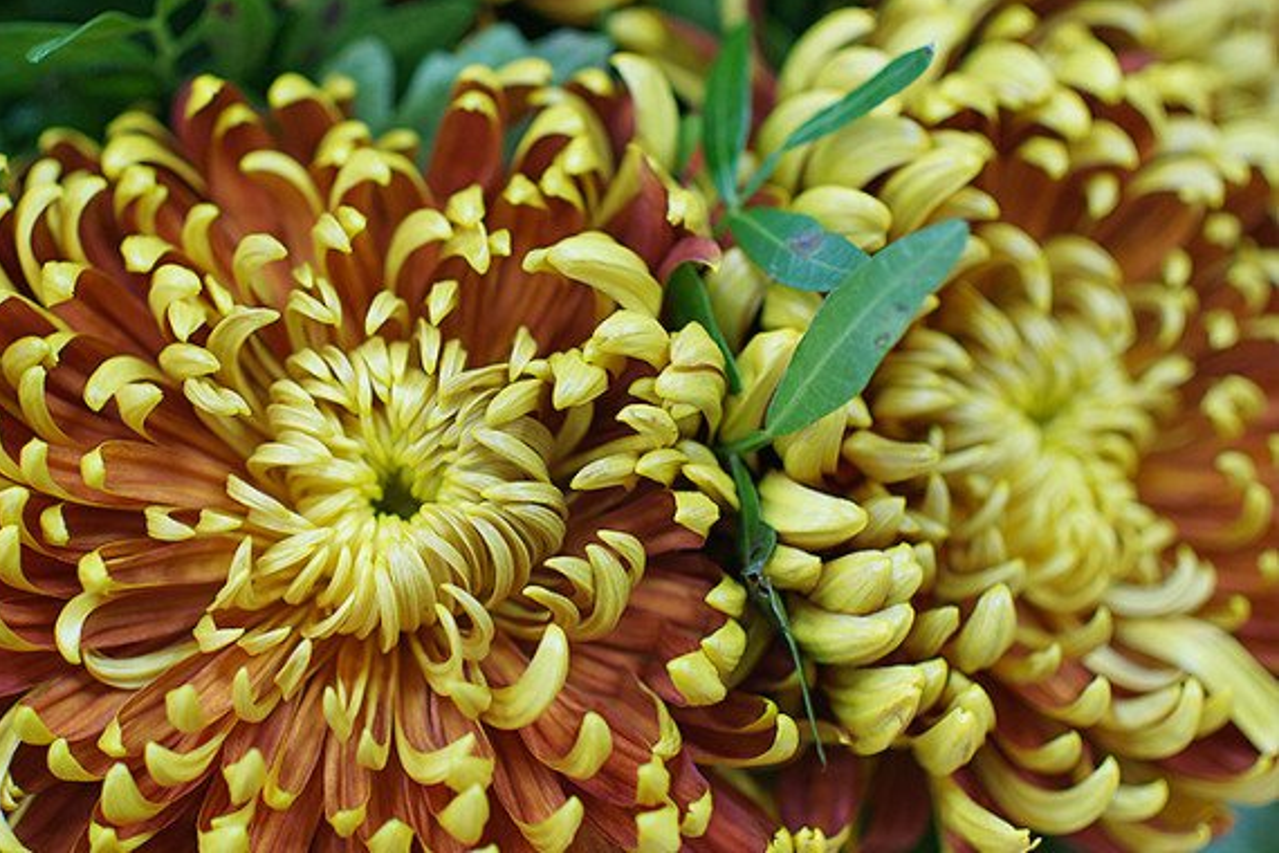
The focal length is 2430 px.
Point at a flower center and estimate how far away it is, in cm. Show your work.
Position in the image: (1044, 427)
Edges: (1022, 279), (1071, 611)
Apparent size = √((1071 − 1022)² + (611 − 279)²) = 336 px
Real size ≈ 3.8 cm
Distance from the camera = focal length × real size ÷ apparent size = 2430 × 3.8 ÷ 336 = 27.5 cm
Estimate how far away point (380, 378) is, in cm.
24.9
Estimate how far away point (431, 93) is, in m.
0.28
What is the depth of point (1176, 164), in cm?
28.4
